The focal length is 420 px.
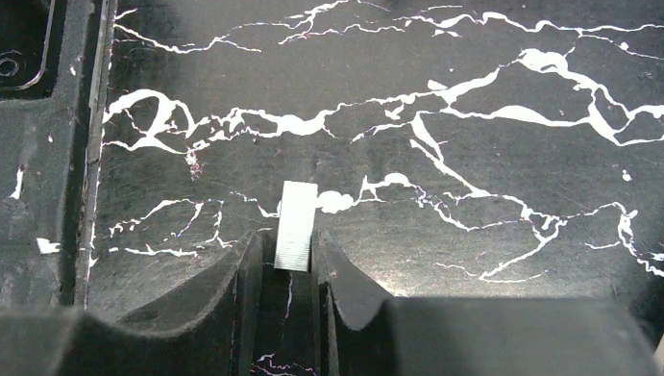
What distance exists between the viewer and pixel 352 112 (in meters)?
0.170

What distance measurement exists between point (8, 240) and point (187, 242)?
0.225 feet

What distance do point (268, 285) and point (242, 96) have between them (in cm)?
7.6

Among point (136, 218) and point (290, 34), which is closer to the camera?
point (136, 218)

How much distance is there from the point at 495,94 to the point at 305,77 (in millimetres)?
79

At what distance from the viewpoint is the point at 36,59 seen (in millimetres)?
164

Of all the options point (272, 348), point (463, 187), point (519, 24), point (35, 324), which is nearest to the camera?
point (35, 324)

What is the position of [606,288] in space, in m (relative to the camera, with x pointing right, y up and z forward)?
(0.101, -0.037, 0.158)

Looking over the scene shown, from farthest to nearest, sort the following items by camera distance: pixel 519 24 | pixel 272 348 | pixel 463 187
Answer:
pixel 519 24 > pixel 463 187 > pixel 272 348

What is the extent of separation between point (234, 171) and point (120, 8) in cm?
9.2

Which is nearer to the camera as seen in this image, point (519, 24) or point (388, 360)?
point (388, 360)

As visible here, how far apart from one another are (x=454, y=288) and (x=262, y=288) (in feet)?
0.227

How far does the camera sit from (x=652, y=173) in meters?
0.173

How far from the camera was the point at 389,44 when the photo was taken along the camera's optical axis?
7.09 inches

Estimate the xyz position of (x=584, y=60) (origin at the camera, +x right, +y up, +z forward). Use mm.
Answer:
(109, 55, 185)

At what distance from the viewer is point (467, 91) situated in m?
0.177

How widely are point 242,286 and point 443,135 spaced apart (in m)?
0.105

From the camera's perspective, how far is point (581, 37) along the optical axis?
0.188 meters

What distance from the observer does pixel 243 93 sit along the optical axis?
0.553ft

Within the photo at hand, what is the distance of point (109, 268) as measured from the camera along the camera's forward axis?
14.6 centimetres

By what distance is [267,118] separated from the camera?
166mm

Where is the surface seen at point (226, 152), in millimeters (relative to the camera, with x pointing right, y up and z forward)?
(-42, 14, 161)
